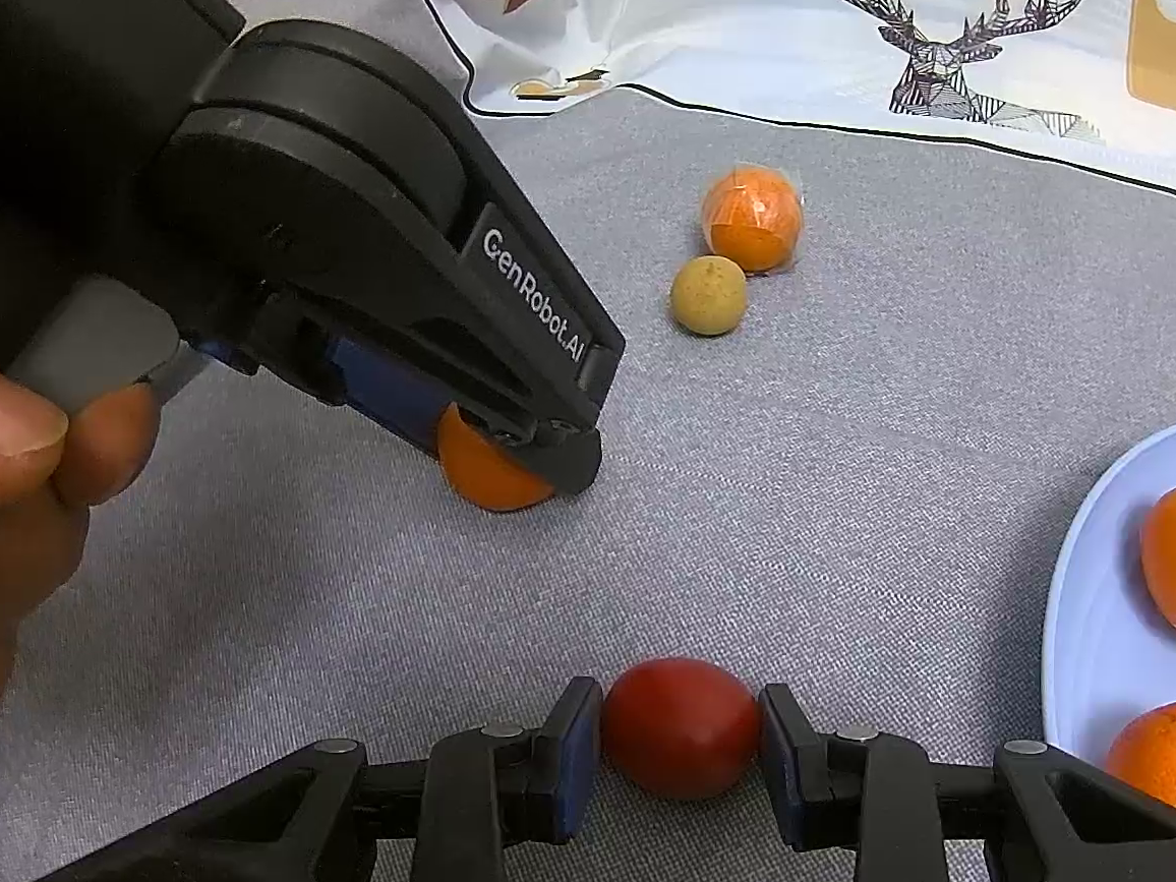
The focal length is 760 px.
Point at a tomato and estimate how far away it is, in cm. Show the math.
Position in the image: (682, 727)
Opposite edges: (673, 799), (687, 659)
Span in pixels = √((687 − 673)² + (799 − 659)²) = 141 px
Real span ≈ 2.6 cm
Depth = focal length × real span ÷ span in pixels = 760 × 2.6 ÷ 141 = 14.0 cm
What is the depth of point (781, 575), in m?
0.199
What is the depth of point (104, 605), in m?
0.205
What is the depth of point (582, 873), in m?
0.156
